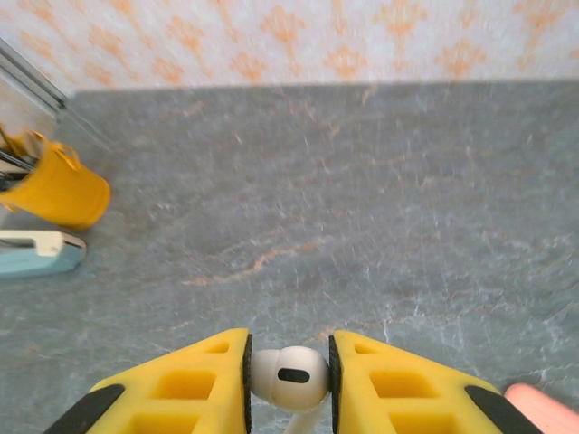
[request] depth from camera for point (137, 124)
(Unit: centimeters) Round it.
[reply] ~58 centimeters
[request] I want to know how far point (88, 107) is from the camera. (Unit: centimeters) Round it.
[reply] ~63 centimeters
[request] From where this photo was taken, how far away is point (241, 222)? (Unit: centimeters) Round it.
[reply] ~45 centimeters
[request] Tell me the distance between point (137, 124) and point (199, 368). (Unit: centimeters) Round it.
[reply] ~59 centimeters
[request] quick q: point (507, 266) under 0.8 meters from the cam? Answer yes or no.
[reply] yes
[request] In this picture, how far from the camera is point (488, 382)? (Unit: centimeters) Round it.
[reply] ~32 centimeters
